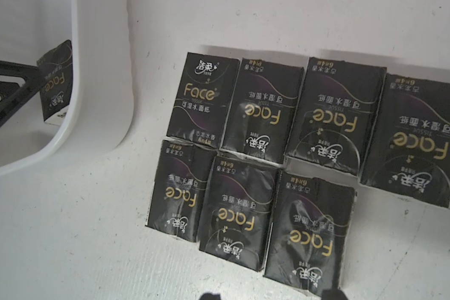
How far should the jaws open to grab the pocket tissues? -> 1.7 inches
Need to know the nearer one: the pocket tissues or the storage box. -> the pocket tissues
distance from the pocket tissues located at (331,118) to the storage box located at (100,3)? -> 7.8 inches
